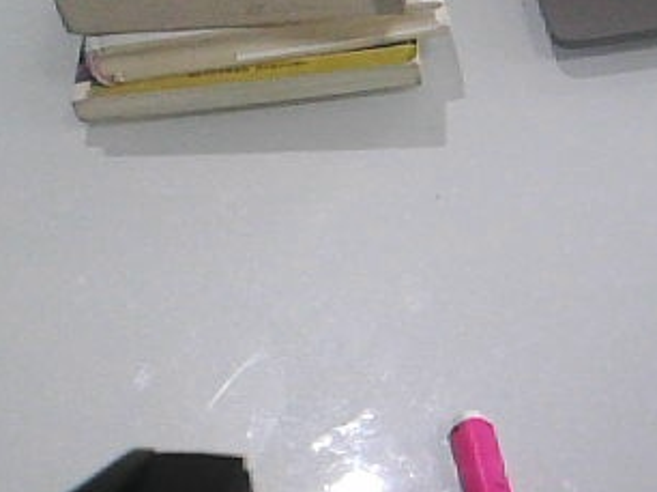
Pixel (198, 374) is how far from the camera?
39.2 cm.
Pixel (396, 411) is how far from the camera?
36.7 cm.
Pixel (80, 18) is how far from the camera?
46.7 cm.
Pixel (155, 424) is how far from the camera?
38.0 cm.
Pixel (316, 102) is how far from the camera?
48.3 cm.
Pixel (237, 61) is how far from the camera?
47.8 cm.
